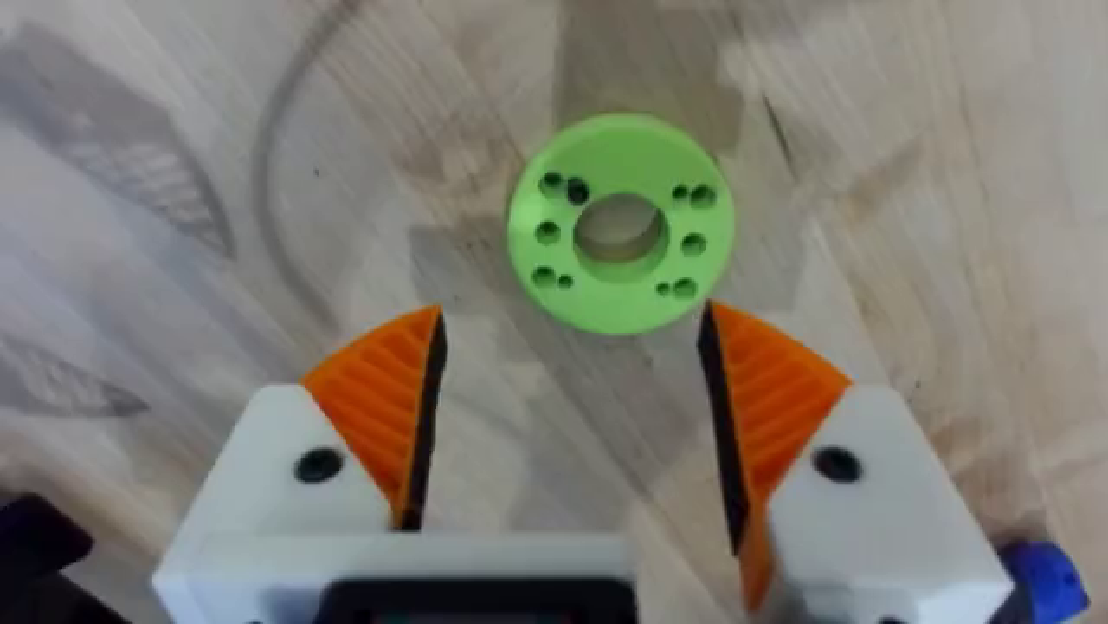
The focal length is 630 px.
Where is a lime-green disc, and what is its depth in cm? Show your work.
Location: (620, 155)
Endpoints: (541, 305), (698, 147)
Apparent span = √((698 − 541)² + (305 − 147)²) = 223 px
True span ≈ 8.7 cm
Depth = focal length × true span ÷ apparent span = 630 × 8.7 ÷ 223 = 24.6 cm
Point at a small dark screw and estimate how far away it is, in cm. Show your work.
Location: (837, 461)
Endpoints: (814, 465), (861, 465)
Apparent span = 861 − 814 = 47 px
True span ≈ 1.0 cm
Depth = focal length × true span ÷ apparent span = 630 × 1.0 ÷ 47 = 13.4 cm
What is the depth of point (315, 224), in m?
0.265
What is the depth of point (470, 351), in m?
0.294
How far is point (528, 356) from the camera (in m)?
0.295
